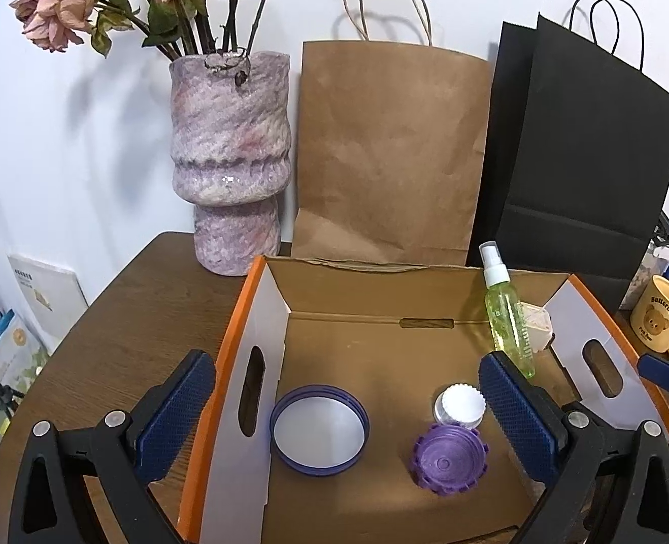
### From the camera, how far is the spot at (533, 346), in centimeters?
~26.3 centimetres

### Say the depth of the spot at (383, 18). Measure in centimeters.
~26.2 centimetres

### In three-dimensional space, how far apart are the spot at (369, 34) and the spot at (533, 346), in centimeters?
~37.9 centimetres

### Can you measure the spot at (444, 320) to the spot at (383, 18), in centimeters?
~34.1 centimetres

### The spot at (207, 457) is less than 5 centimetres from camera, true? Return a boolean.
false

